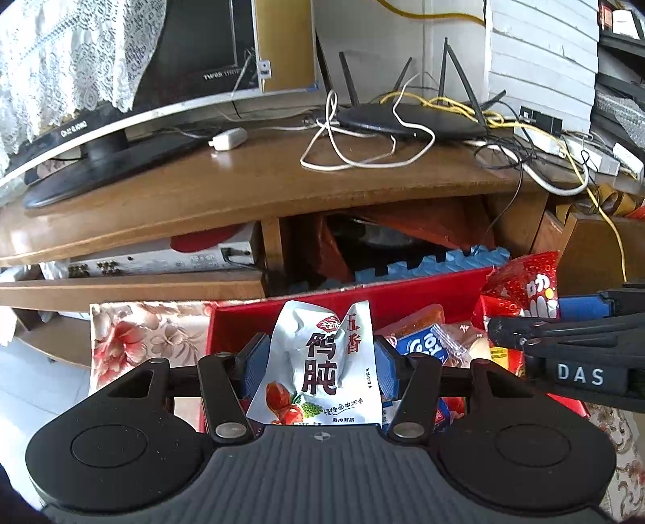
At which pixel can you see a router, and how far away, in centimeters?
(408, 116), 40.8 centimeters

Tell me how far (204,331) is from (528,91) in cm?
81.0

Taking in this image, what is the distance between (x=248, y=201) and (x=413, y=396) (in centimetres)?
24.7

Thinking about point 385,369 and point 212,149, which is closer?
point 385,369

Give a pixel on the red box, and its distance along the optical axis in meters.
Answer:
(427, 288), 0.274 meters

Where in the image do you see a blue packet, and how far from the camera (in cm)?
(419, 345), 24.1 cm

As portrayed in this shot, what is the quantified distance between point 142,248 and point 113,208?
67 millimetres

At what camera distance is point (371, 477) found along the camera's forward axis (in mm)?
46

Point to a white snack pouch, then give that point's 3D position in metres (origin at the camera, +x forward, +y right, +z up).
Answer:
[323,363], at (0.139, 0.000, -0.044)

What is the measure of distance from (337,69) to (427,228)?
39.7cm

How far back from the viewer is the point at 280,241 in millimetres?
339

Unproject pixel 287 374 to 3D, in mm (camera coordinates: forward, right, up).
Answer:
(139, -17, -50)

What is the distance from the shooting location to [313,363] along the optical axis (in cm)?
14.0

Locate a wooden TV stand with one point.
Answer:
(250, 194)

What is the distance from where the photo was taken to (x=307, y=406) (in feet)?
0.424

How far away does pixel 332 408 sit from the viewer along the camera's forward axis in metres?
0.127

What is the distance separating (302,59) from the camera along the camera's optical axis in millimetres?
367

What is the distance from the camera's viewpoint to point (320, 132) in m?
0.406

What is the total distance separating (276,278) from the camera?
36.0 centimetres

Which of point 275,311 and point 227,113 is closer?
point 275,311

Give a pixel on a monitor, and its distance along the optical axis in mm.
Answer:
[121,121], 385 mm

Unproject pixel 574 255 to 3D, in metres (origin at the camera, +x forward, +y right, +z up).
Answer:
(0.331, 0.374, 0.024)

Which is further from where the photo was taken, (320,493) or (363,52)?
(363,52)
